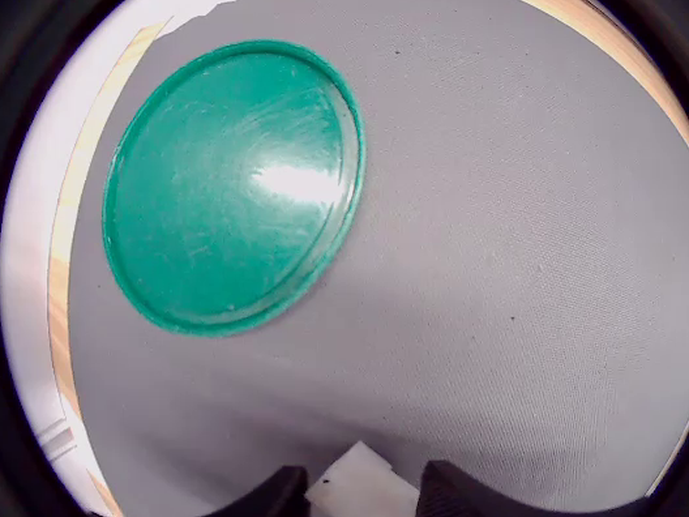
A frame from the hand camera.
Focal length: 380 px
[INFO] viewer distance to the surface at (x=375, y=337) (cm): 8.7
[INFO] viewer distance to the green lid near (x=234, y=186) (cm): 8.8
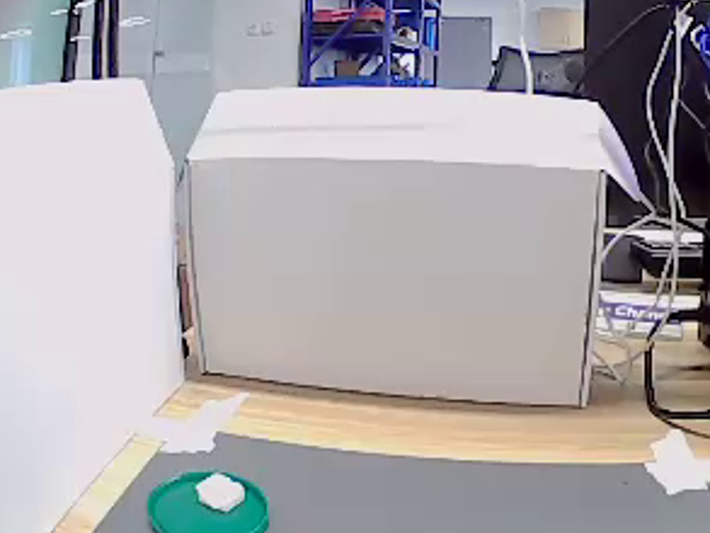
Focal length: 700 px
[INFO] viewer distance to the terminal near (x=219, y=495) (cm): 40.3
[INFO] viewer distance to the surface at (x=461, y=119) (cm): 52.1
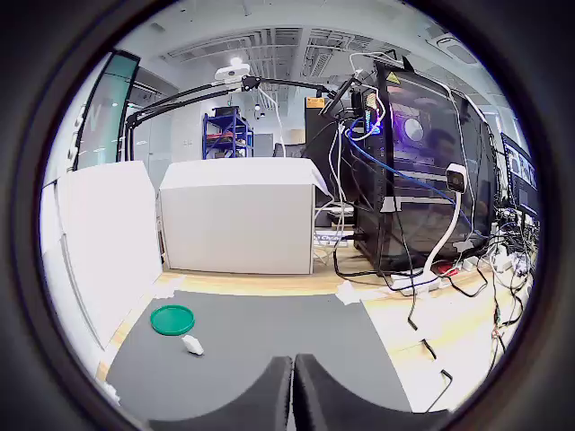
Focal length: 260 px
[INFO] viewer distance to the green lid near (x=172, y=320) (cm): 34.0
[INFO] viewer distance to the white terminal near (x=191, y=346) (cm): 26.5
